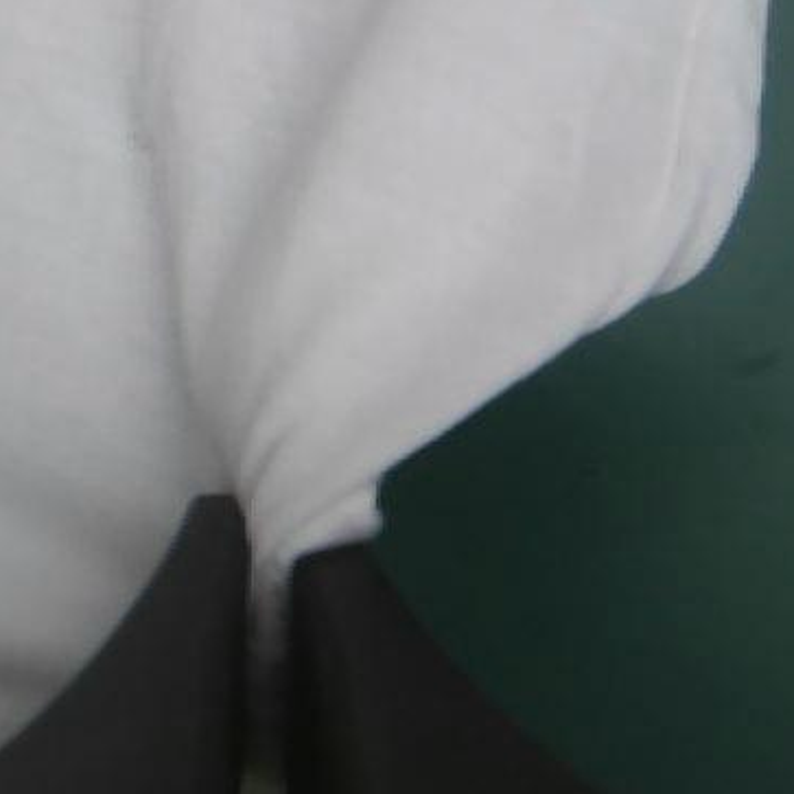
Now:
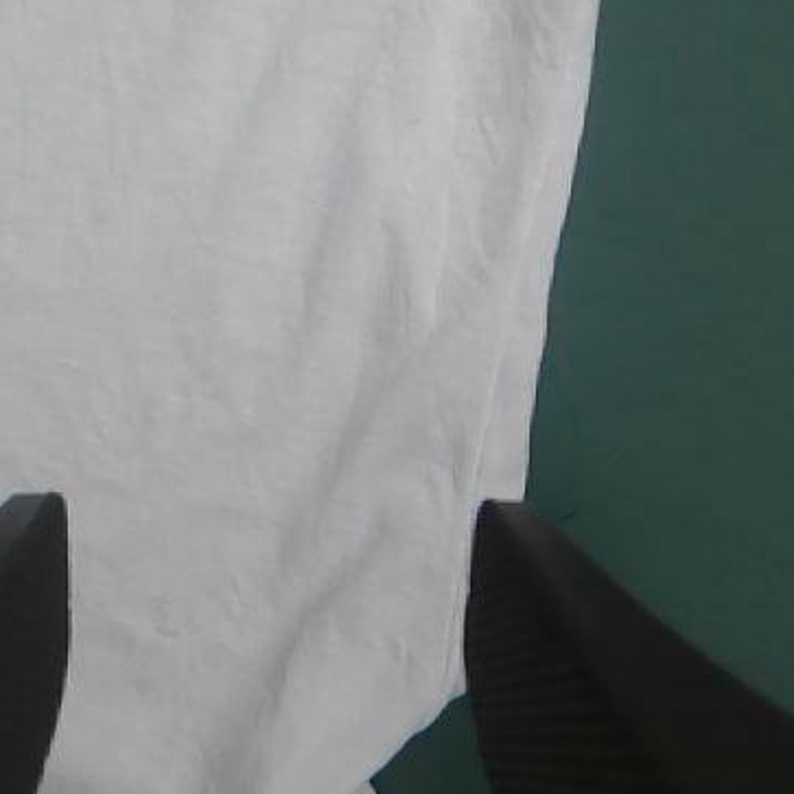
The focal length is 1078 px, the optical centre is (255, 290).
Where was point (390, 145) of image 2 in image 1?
out of view
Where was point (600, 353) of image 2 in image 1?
out of view
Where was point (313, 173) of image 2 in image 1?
out of view
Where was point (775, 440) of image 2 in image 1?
out of view
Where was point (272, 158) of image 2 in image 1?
out of view
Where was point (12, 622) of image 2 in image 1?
on the gripper
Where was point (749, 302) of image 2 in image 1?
out of view
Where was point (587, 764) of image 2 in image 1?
on the gripper
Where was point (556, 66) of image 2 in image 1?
out of view
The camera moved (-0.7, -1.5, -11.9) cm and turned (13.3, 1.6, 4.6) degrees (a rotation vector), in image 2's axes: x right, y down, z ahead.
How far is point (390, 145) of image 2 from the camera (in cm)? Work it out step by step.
Same point in image 1: out of view, so can't triangulate
Depth by eye ≈ 29.9 cm
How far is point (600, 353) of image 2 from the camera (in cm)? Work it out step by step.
Same point in image 1: out of view, so can't triangulate
Depth by eye ≈ 28.5 cm
